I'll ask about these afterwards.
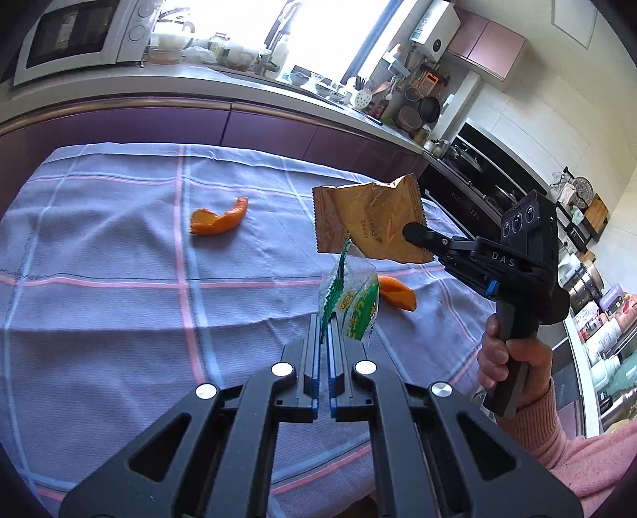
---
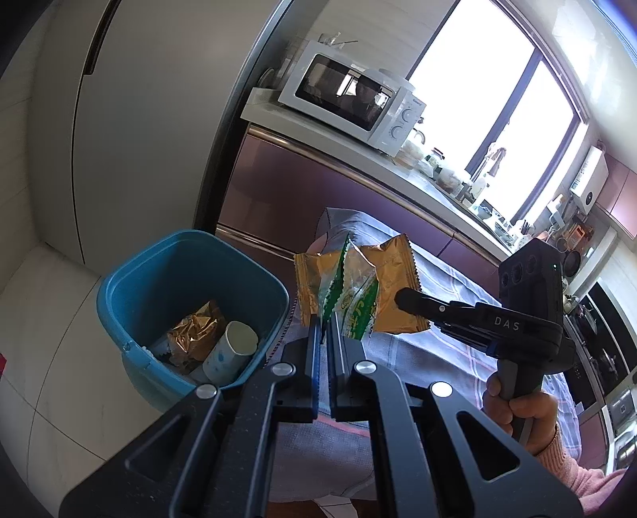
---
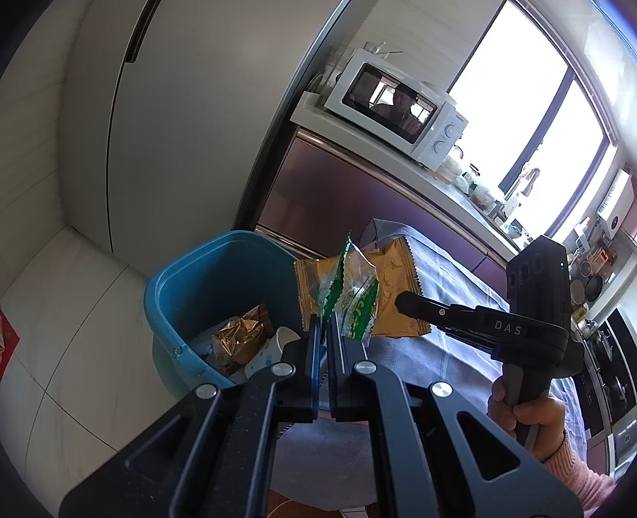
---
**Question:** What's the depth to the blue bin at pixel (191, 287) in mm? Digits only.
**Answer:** 280

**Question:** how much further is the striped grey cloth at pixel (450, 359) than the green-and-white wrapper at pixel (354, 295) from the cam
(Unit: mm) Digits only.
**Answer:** 101

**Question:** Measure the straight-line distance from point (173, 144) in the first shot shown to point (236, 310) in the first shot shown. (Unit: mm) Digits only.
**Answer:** 272

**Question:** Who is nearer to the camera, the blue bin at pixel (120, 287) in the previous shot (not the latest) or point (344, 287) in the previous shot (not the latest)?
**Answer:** point (344, 287) in the previous shot (not the latest)

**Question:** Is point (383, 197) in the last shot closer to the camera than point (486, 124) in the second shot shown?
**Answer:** Yes

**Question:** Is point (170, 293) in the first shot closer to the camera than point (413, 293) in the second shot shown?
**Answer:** Yes

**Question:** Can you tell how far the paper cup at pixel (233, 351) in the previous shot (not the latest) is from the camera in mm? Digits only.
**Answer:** 268

